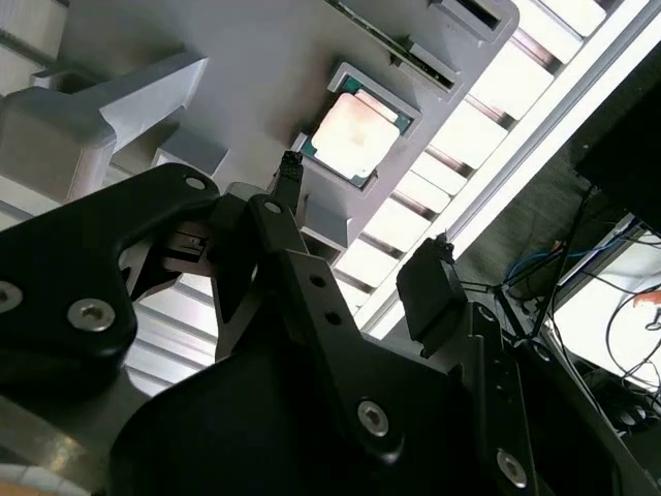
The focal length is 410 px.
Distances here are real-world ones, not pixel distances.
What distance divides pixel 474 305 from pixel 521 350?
0.059ft

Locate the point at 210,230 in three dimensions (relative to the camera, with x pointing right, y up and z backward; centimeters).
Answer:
(-3.0, 0.4, -10.2)

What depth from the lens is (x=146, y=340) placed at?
369 millimetres

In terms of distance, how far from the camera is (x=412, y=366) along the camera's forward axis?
8.4 centimetres

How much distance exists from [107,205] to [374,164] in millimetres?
191

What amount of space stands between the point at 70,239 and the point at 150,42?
206mm

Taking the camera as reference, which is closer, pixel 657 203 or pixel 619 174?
pixel 657 203

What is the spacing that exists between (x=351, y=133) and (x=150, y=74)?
114mm

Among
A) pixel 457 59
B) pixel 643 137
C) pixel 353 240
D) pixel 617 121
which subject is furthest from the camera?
pixel 617 121

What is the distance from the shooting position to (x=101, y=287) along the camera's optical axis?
67 millimetres

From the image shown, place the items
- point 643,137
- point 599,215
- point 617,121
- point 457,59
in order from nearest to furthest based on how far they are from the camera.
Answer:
point 457,59 < point 643,137 < point 617,121 < point 599,215

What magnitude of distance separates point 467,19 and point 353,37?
6.1 centimetres

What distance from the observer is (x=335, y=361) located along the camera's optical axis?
0.070m

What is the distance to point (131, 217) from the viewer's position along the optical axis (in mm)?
84

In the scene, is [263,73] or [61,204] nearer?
[61,204]

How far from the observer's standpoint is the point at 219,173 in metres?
0.276

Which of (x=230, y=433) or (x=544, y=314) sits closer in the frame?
(x=230, y=433)

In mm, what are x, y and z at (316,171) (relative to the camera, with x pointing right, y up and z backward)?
(-8, 48, -262)

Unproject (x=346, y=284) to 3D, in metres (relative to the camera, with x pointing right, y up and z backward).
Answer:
(0.014, -0.031, -0.334)

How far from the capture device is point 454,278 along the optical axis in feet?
0.442

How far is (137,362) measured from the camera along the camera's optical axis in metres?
0.384

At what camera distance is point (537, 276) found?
4.317 feet

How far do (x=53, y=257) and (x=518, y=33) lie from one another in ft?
0.854
